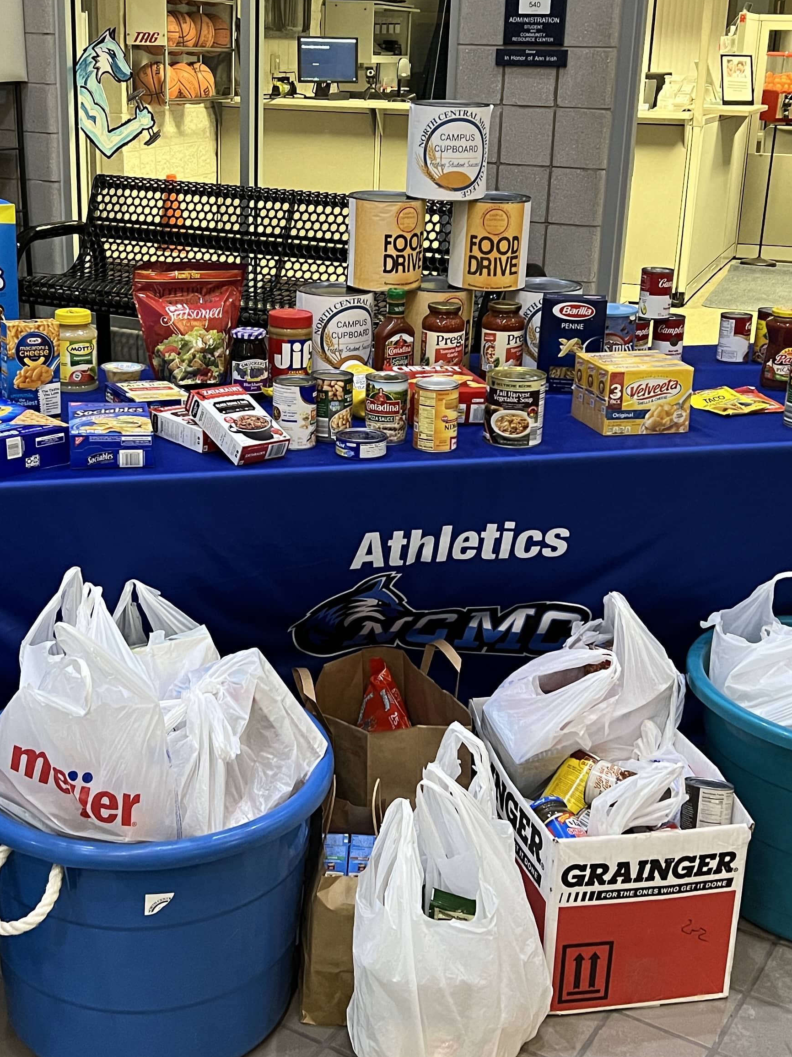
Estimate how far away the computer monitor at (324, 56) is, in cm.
532.4
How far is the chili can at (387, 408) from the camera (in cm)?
235.5
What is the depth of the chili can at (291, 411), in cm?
237.1
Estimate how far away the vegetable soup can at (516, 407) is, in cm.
241.0
